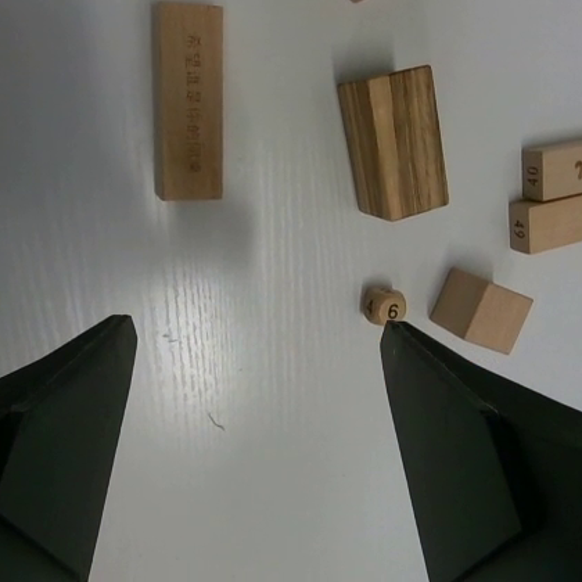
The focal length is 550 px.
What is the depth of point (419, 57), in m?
0.247
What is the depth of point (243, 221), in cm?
24.0
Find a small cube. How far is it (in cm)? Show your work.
Position in the image: (482, 312)
Edges: (468, 341), (493, 282)
Size in the image = sqrt((493 - 468)**2 + (341 - 282)**2) = 64 px
Physical size ~ 3.0 cm
Distance from the camera = focal length * physical size / size in the image = 550 * 3.0 / 64 = 25.8 cm
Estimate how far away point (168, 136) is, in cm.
21.2
